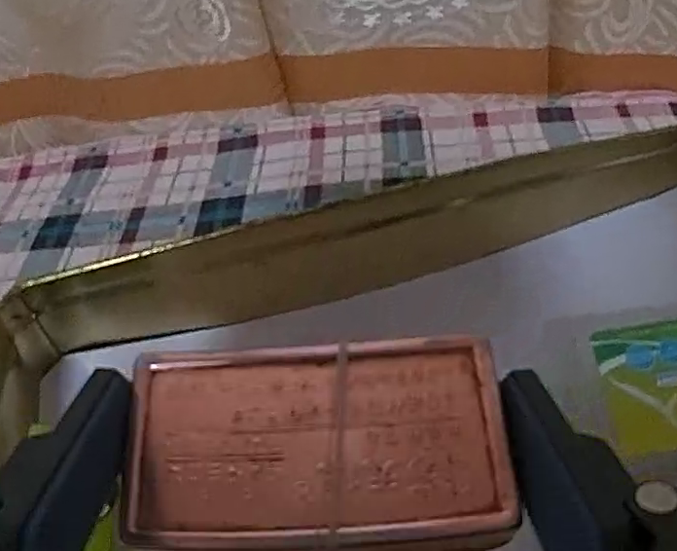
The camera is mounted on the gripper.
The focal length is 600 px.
How much farther away does point (x=289, y=258) sit than point (x=57, y=514) in centimetres?
11.5 cm
How much farther away does point (x=467, y=101) sit than point (x=469, y=241) in centimetres?
9.8 cm
How much farther away does point (x=162, y=162) sit than point (x=154, y=412) in centimetres?
18.6 cm
Where along the depth axis is point (x=461, y=175), counting from the camera in centimetres?
19.4 cm
